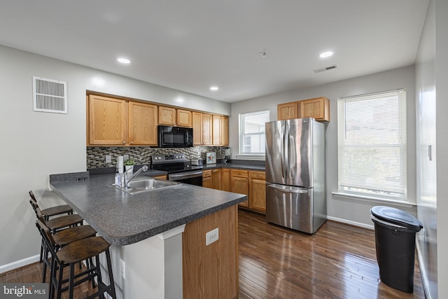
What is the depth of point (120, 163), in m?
3.307
